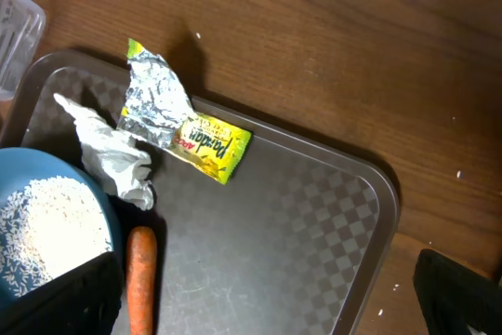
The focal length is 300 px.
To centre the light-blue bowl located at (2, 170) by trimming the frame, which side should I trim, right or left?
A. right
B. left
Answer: A
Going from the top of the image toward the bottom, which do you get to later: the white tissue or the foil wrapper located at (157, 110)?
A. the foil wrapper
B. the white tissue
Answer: B
